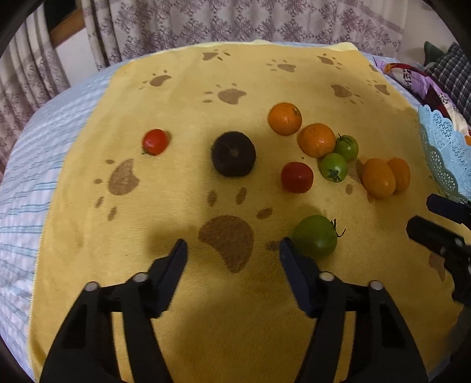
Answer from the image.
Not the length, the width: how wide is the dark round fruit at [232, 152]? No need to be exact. Roughly 4 cm.
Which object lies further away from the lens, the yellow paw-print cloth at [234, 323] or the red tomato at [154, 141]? The red tomato.
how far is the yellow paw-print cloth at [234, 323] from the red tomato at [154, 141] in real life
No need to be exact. Roughly 17 cm.
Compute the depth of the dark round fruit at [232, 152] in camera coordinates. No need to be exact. Roughly 15 cm.
